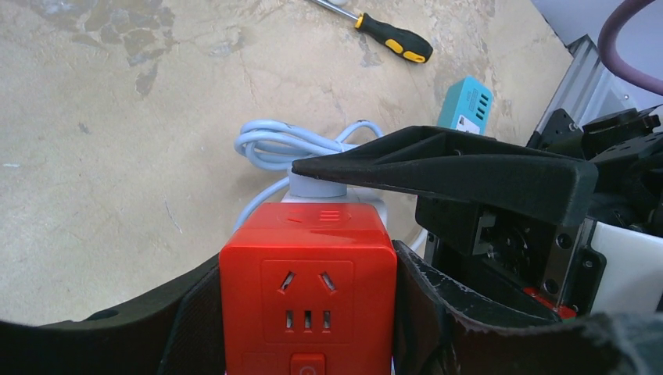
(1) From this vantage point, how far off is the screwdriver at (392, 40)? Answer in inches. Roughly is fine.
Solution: 16 inches
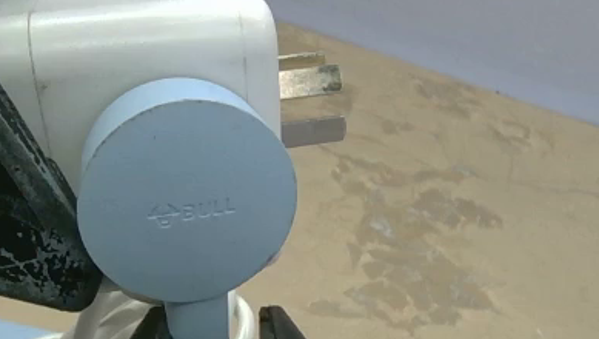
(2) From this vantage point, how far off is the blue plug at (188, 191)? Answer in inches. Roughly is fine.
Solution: 4 inches
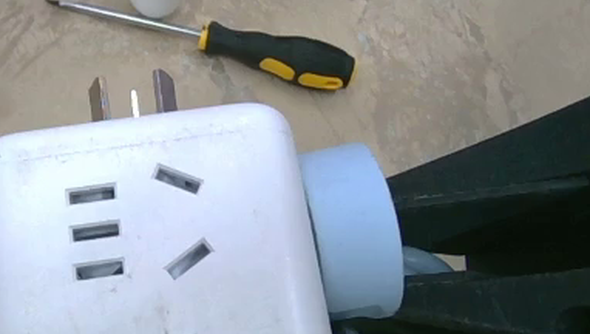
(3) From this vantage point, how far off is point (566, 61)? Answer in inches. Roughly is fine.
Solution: 22 inches
